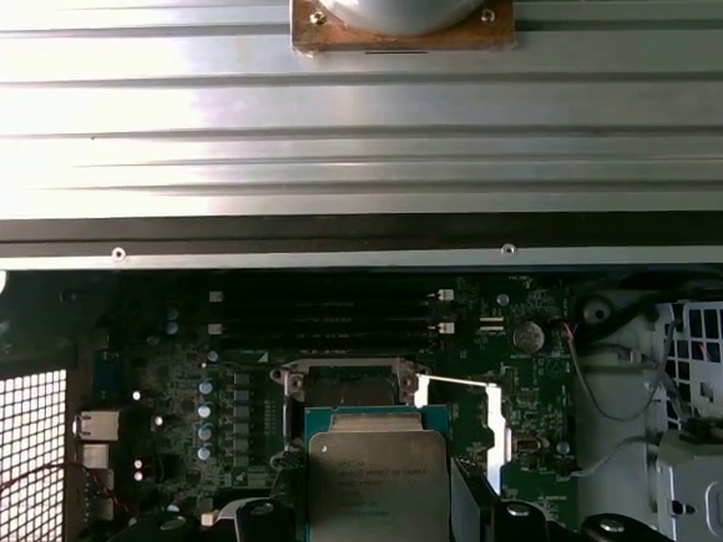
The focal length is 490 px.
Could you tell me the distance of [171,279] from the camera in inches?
12.61

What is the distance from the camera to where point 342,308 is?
1.040 feet

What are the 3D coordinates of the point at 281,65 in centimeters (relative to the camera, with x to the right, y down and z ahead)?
(-5.8, -14.9, 35.6)

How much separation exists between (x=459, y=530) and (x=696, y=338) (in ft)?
0.773

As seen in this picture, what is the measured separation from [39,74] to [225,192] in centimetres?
16.5

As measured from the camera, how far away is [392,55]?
358mm

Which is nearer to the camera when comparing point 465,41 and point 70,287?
point 70,287

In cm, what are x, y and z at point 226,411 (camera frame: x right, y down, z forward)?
(-8.7, 9.0, 31.1)

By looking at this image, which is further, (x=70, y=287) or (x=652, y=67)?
(x=652, y=67)

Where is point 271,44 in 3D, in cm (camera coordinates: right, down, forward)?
(-6.6, -16.5, 35.8)

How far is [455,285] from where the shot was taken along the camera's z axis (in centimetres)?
32.2

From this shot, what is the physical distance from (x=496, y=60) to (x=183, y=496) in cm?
36.6

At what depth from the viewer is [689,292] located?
0.999 ft

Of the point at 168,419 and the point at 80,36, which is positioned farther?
the point at 80,36

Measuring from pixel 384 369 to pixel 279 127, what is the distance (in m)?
0.185

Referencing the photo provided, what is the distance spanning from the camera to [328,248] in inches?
6.79

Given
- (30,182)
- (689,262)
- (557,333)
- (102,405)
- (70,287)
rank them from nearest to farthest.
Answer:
(689,262), (70,287), (102,405), (557,333), (30,182)

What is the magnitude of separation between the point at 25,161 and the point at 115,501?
24.5cm

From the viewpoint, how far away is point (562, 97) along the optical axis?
1.170ft

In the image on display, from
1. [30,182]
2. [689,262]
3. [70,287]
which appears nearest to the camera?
[689,262]

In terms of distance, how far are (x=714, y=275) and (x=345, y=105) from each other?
9.91 inches

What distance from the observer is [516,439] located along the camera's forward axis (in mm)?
304

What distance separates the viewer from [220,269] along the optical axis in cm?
17.5
